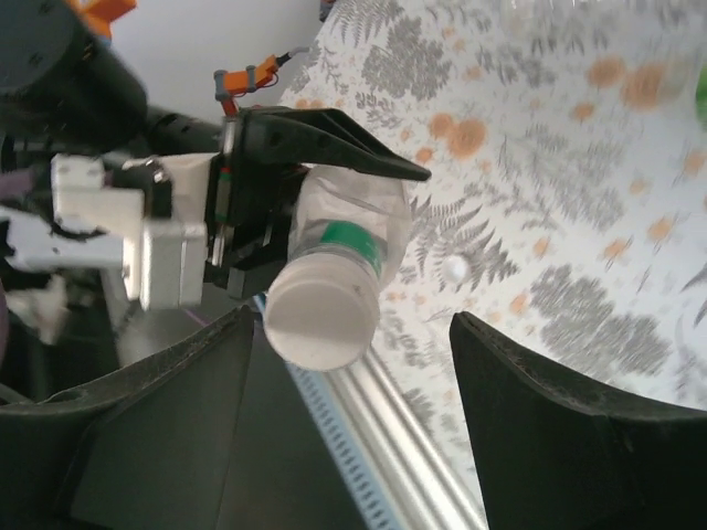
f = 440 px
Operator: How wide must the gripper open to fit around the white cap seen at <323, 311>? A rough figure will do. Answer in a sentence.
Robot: The real-world width of the white cap seen at <323, 311> is close to 4 cm.
